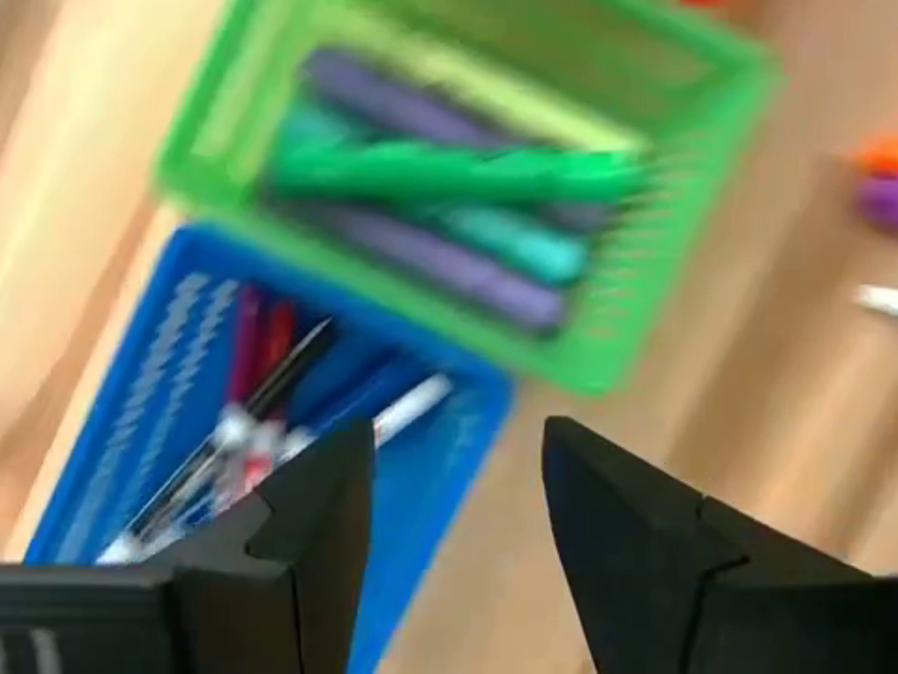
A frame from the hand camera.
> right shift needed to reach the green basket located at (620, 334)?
Yes
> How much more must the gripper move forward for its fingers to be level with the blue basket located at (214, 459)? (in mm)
Ignoring sideways offset, the blue basket located at (214, 459) is ahead of the fingertips along the approach axis by 96 mm.
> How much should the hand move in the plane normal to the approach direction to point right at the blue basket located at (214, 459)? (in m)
To center the blue basket located at (214, 459) on the tool axis, the gripper moves 0.083 m to the left and 0.060 m down.
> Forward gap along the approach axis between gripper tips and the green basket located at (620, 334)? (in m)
The approach-axis offset between the TCP and the green basket located at (620, 334) is 0.076 m.
